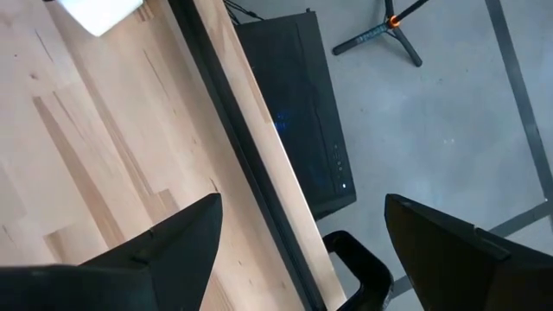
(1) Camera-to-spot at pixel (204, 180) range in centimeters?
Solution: about 26.5 centimetres
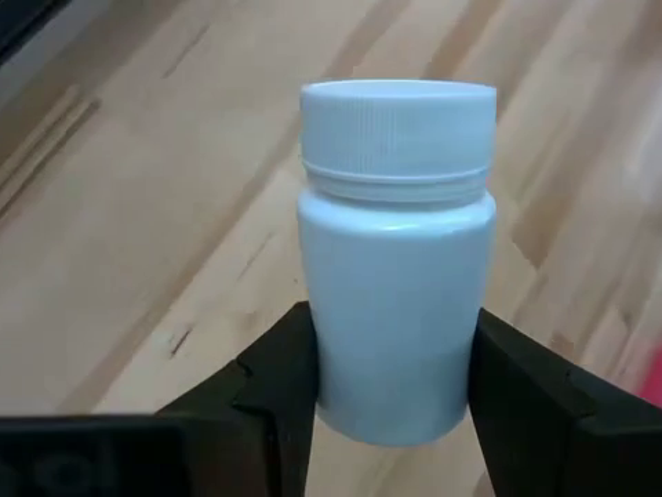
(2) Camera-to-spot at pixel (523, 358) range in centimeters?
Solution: about 7.6 centimetres
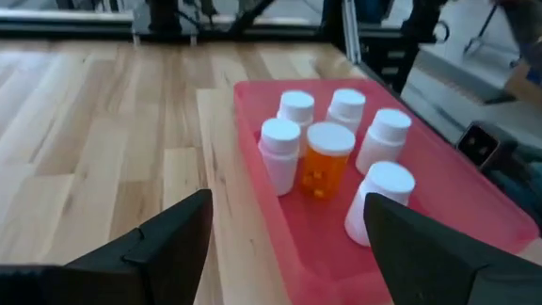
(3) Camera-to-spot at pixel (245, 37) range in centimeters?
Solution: about 65.0 centimetres
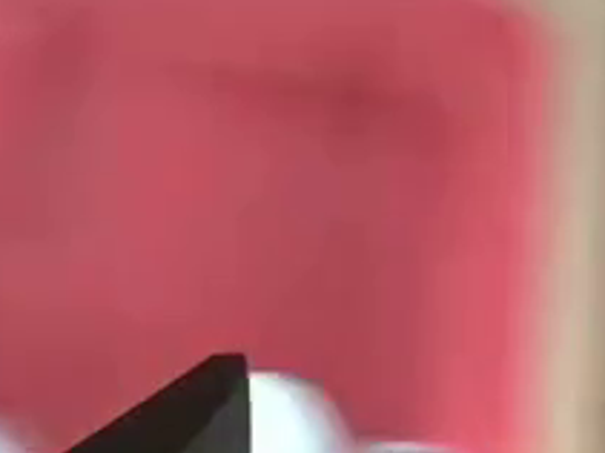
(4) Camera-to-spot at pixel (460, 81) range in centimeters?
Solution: about 32.5 centimetres
